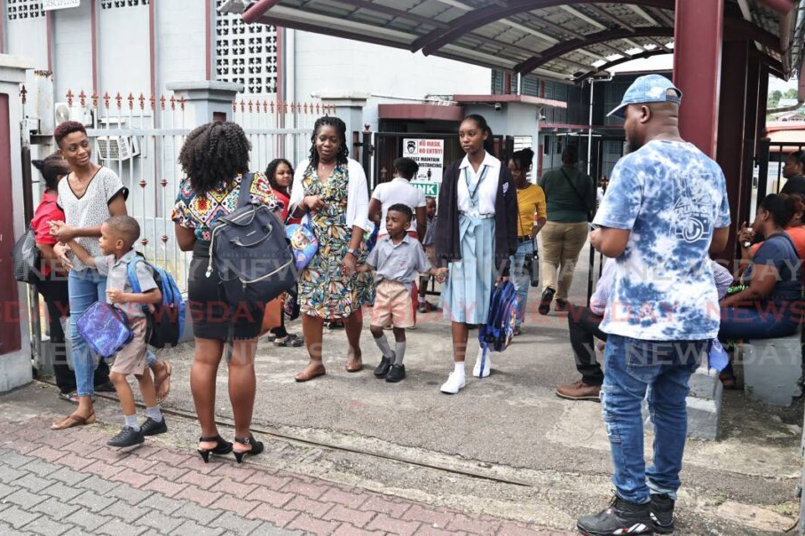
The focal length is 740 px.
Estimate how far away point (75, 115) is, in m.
5.727
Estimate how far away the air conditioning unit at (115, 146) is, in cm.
610.5
